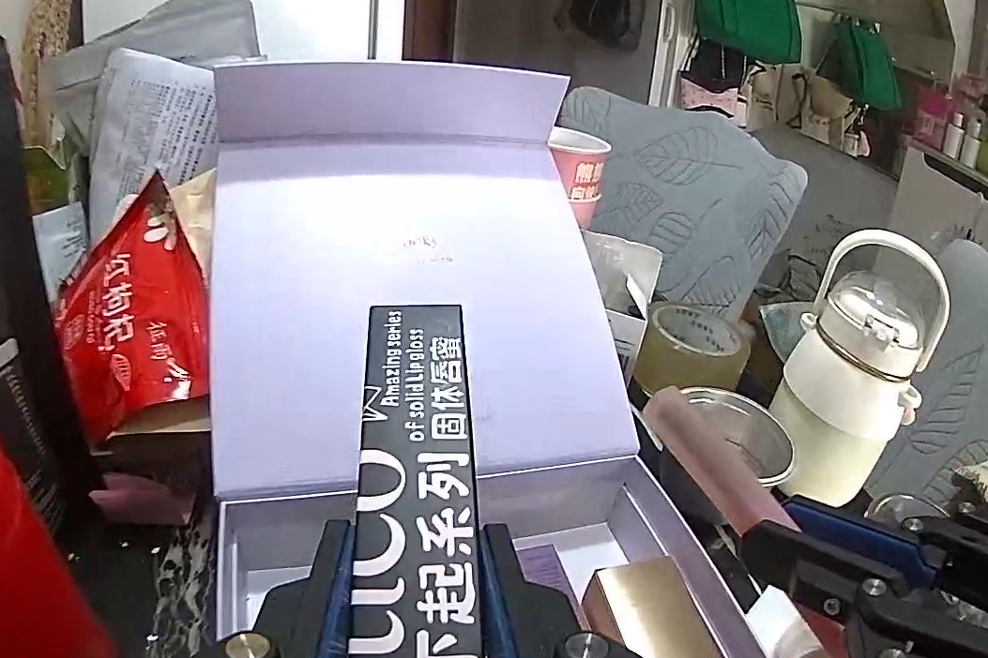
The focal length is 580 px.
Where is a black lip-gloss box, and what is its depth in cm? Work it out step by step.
Location: (414, 505)
Endpoints: (354, 544), (478, 543)
Size in the image = sqrt((478 - 354)^2 + (544 - 543)^2) = 124 px
Physical size: about 2.4 cm
Depth = focal length * physical size / size in the image = 580 * 2.4 / 124 = 11.2 cm
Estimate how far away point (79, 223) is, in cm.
42.0
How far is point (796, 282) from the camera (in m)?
1.638
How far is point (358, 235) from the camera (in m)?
0.314
